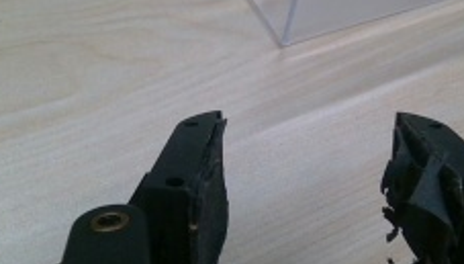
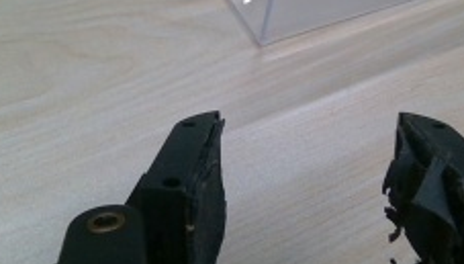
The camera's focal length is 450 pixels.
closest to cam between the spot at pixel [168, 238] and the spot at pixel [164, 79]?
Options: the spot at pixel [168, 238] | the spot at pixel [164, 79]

the spot at pixel [168, 238]

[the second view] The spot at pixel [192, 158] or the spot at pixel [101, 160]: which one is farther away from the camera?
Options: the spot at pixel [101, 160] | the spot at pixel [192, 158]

the spot at pixel [101, 160]

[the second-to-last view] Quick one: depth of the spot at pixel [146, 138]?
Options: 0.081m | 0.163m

0.163m

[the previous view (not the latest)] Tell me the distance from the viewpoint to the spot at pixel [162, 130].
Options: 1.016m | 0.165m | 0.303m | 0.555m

0.165m

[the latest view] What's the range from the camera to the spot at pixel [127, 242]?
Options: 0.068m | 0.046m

0.068m

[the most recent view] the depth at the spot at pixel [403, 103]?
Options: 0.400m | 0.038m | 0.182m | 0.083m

0.182m

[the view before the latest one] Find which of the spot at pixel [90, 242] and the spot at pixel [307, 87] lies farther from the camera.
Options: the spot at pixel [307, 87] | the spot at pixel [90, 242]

the spot at pixel [307, 87]

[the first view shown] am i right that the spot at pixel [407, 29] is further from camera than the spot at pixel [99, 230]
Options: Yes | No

Yes

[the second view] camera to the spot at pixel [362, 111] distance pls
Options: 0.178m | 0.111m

0.178m

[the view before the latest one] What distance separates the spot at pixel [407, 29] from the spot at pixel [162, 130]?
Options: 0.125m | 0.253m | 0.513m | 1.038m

0.125m

